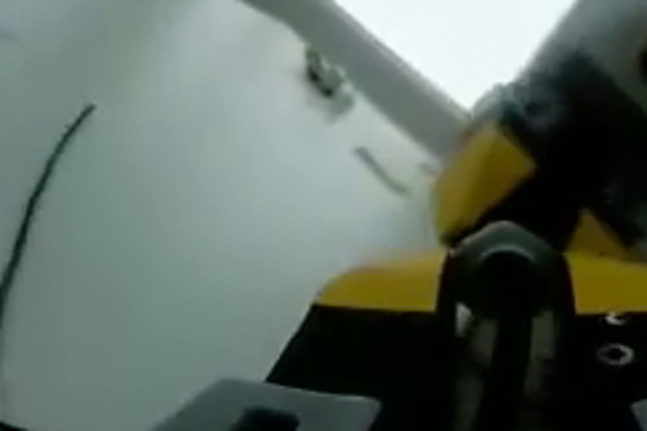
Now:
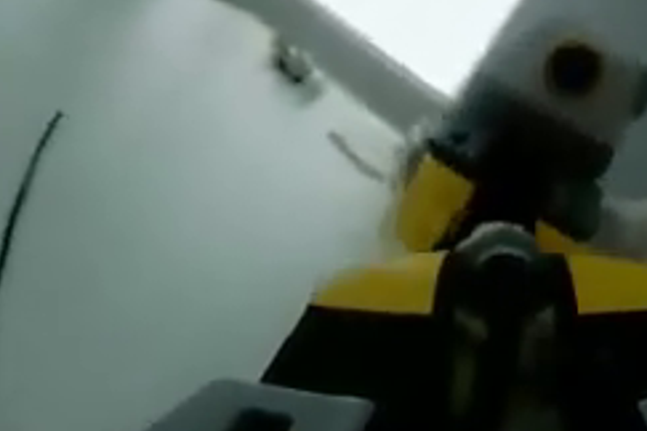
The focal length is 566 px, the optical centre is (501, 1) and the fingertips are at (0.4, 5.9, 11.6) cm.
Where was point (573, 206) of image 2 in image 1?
[625, 206]
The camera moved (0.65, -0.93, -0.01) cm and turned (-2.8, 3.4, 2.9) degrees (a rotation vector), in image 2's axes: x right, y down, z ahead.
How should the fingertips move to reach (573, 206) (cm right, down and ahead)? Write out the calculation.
Match in image 1: (625, 206)
Lens distortion: too large to triangulate
Estimated depth ≈ 22.0 cm
Right of the camera ≈ 3.0 cm
Down from the camera ≈ 8.4 cm
From the fingertips = (right, down, depth) - fingertips = (3.0, 8.4, 22.0) - (0.4, 5.9, 11.6) = (2.6, 2.5, 10.4) cm
Between the fingers? no
